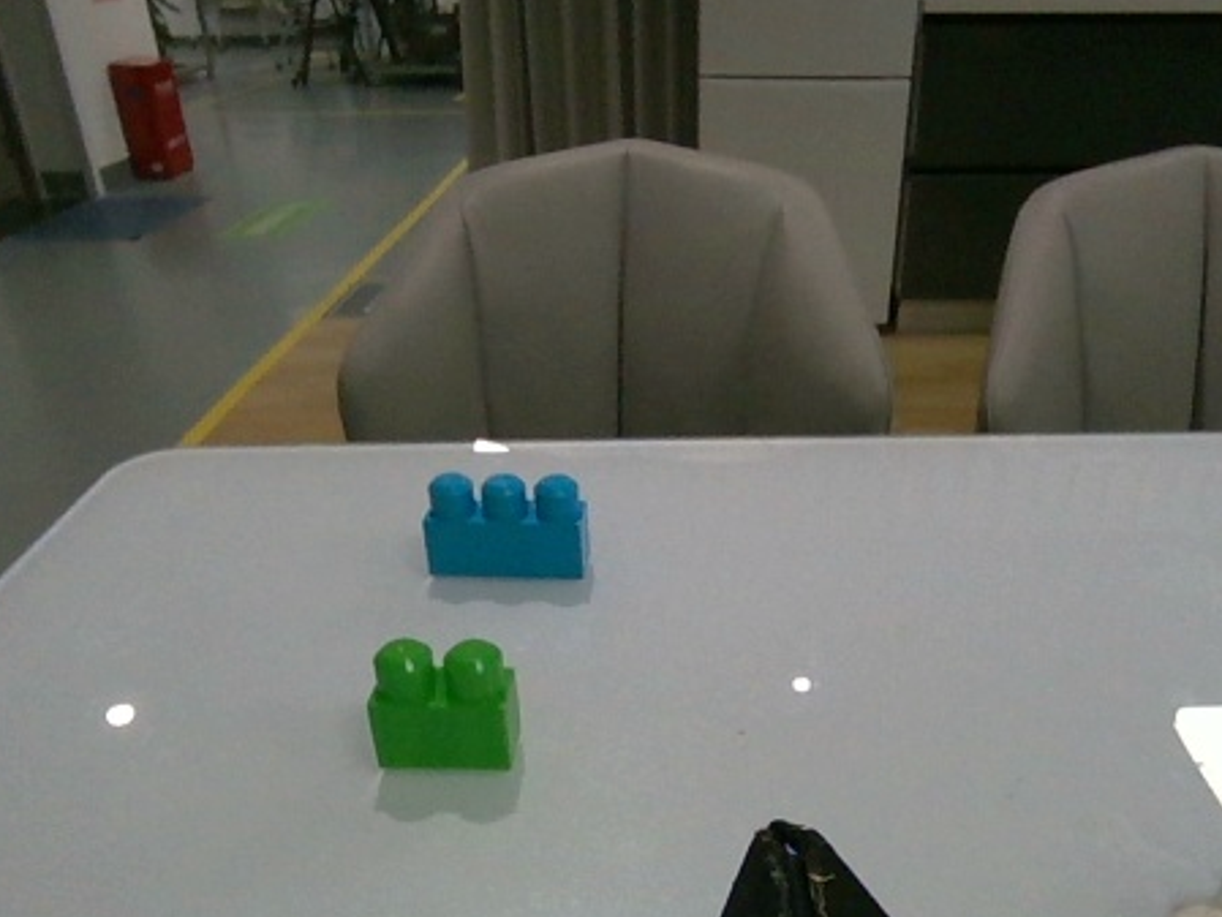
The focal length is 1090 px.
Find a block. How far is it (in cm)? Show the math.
Location: (502, 534)
Opposite edges: (423, 526), (586, 526)
Apparent span = 586 − 423 = 163 px
True span ≈ 9.9 cm
Depth = focal length × true span ÷ apparent span = 1090 × 9.9 ÷ 163 = 66.2 cm
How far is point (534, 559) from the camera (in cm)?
65.8
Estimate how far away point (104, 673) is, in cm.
59.5
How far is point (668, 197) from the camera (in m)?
0.978
